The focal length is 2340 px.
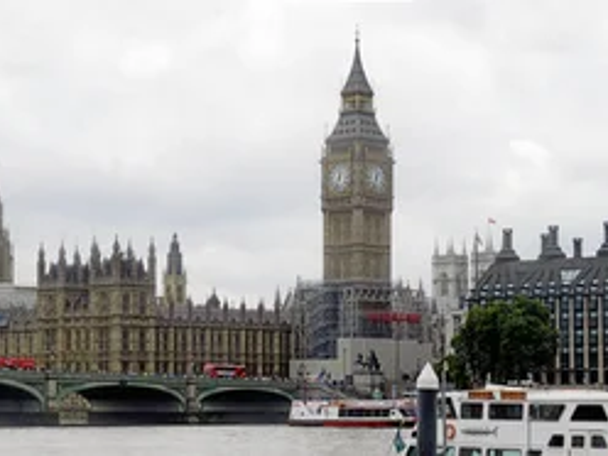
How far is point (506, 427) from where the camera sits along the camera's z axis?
57163 mm

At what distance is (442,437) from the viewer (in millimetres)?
58860

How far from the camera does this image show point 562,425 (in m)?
56.6

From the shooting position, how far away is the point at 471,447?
57570 millimetres

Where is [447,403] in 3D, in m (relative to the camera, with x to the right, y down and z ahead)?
(3.57, 4.36, 58.52)

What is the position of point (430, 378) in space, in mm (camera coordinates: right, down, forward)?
(2715, 3245, 50575)

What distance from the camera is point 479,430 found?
189 feet

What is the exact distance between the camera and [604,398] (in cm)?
5606

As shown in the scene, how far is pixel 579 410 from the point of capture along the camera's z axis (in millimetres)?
56696

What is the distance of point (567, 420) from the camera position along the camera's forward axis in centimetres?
5659

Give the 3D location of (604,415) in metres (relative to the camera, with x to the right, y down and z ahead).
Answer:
(7.17, 4.48, 56.31)

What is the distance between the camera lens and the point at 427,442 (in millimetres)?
51169
